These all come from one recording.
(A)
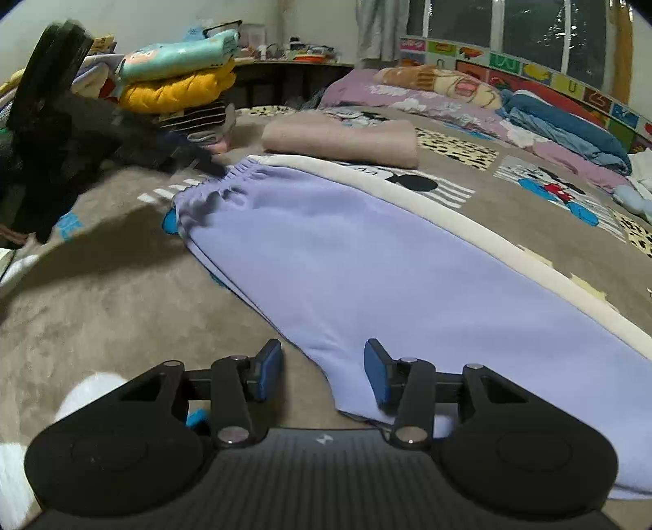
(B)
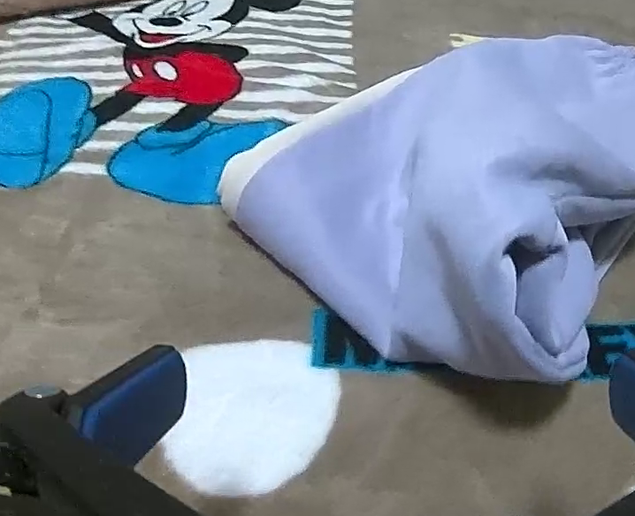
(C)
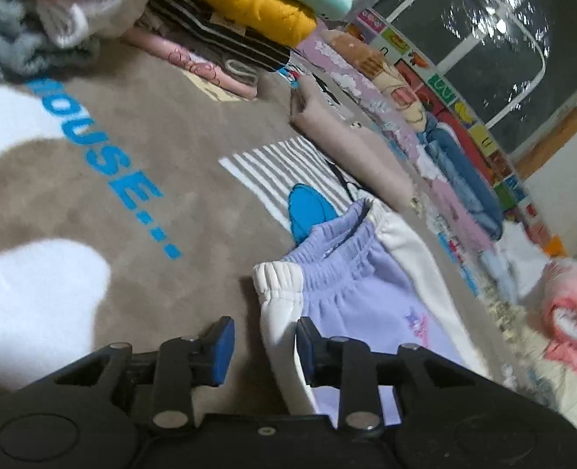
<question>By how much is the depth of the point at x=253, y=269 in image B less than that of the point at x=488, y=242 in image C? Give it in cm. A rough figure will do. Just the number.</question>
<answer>89</answer>
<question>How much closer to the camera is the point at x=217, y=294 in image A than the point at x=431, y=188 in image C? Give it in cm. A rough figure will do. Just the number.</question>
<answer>97</answer>
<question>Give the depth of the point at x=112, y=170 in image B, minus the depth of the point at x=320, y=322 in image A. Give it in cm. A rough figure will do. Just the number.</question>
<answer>19</answer>
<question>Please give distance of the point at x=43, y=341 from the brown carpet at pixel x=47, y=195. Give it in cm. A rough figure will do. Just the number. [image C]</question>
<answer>7</answer>
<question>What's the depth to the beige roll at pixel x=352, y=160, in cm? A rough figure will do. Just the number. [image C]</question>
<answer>47</answer>
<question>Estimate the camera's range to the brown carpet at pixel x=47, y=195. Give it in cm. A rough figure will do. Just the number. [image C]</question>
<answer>13</answer>
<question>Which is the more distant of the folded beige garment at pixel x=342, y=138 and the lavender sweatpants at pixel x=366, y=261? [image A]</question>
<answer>folded beige garment</answer>
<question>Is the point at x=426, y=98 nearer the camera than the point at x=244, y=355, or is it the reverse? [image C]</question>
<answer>point at x=244, y=355</answer>
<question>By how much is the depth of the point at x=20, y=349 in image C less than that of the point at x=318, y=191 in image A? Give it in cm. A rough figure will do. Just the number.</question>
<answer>17</answer>
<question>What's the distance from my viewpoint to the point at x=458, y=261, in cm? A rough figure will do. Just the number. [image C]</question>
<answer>73</answer>
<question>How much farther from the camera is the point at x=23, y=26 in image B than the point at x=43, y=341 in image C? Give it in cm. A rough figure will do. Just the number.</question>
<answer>40</answer>
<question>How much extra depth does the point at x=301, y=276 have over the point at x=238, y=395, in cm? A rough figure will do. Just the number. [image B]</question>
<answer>4</answer>
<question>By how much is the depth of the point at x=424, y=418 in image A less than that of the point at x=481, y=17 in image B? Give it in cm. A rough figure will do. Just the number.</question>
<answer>47</answer>
